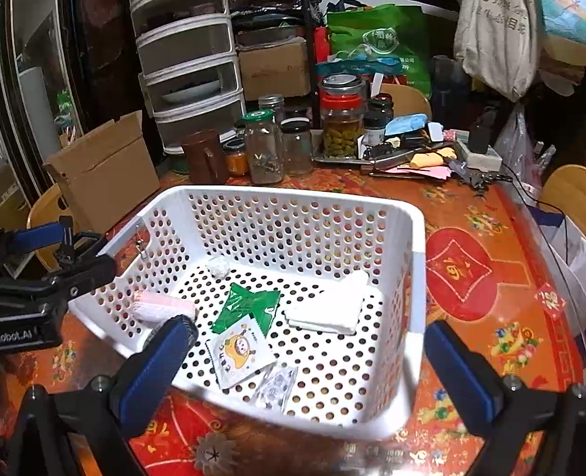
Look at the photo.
I'd like the distance from the camera to the spot at [160, 163]. Use a full sentence.
The spot at [160, 163] has a depth from the camera of 0.755 m.
What distance is the spot at [408, 34] from the camera at? Use a full sentence.
Measured from the camera, the spot at [408, 34] is 0.734 m away.
How far off is the spot at [512, 321] from whoever took this picture? Use a full sentence.
From where the picture was taken, the spot at [512, 321] is about 0.251 m away.
What's the additional depth of the spot at [302, 101] compared with the spot at [266, 202]? Use a full sentence.
The depth gap between the spot at [266, 202] and the farther spot at [302, 101] is 0.656 m.
hey which is further back, the spot at [465, 401] or the spot at [107, 325]
Use a full sentence.
Checking the spot at [465, 401] against the spot at [107, 325], the farther from the camera turns out to be the spot at [107, 325].
